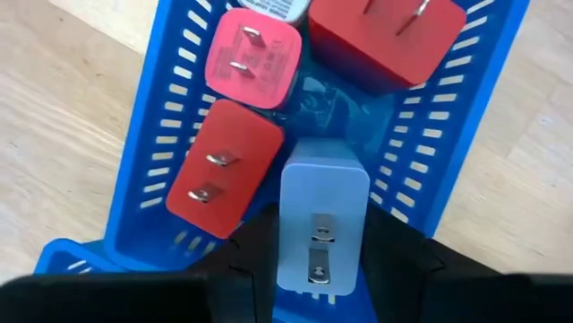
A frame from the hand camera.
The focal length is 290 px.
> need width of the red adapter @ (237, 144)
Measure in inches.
Approximately 1.1 inches
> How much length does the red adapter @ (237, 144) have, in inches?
Approximately 1.8 inches
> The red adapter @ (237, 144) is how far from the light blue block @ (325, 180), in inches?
Approximately 1.3 inches
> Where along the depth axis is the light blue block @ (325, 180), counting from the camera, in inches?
Approximately 3.5 inches
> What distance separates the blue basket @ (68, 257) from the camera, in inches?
Approximately 4.4 inches
